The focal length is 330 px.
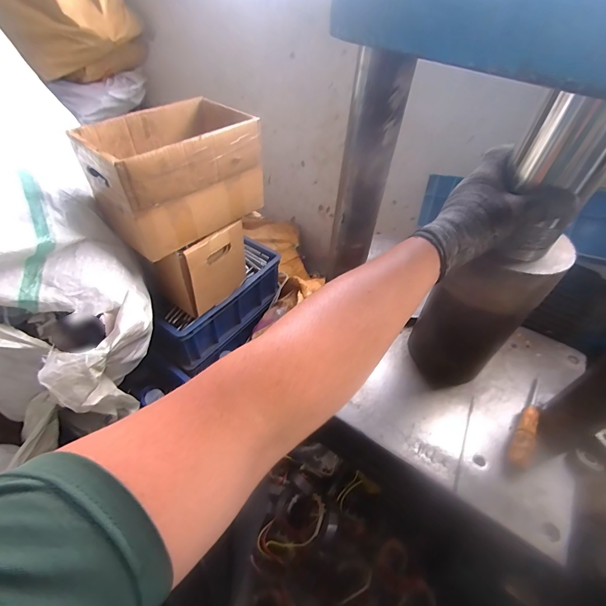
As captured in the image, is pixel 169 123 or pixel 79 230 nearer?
pixel 79 230

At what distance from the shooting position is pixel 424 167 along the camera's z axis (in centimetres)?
97.6

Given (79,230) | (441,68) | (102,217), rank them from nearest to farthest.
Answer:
(79,230) < (102,217) < (441,68)

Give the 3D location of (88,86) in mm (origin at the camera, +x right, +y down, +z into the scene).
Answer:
(-714, -721, 1099)

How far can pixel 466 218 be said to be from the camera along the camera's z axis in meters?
0.337

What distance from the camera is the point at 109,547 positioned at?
155 mm

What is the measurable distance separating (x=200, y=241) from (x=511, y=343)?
652 millimetres

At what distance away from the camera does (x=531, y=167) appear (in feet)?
1.125

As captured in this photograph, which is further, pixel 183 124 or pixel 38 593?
pixel 183 124

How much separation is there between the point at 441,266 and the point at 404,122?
75.4 cm

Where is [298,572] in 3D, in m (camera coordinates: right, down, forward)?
(-0.008, 0.521, 0.639)

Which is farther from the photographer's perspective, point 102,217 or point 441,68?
point 441,68

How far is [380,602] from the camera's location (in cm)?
60.1

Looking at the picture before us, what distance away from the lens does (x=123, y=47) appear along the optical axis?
3.600ft

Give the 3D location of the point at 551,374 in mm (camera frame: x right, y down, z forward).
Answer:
(443, 128, 587)

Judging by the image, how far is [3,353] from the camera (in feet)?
2.009

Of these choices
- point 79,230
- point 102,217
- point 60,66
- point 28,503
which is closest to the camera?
point 28,503

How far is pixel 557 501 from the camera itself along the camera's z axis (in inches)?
17.71

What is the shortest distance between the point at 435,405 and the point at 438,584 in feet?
1.288

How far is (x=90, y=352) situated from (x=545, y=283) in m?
0.648

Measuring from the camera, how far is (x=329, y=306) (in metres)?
0.257

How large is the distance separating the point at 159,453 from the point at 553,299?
3.035 ft

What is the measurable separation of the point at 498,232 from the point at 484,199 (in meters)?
0.039
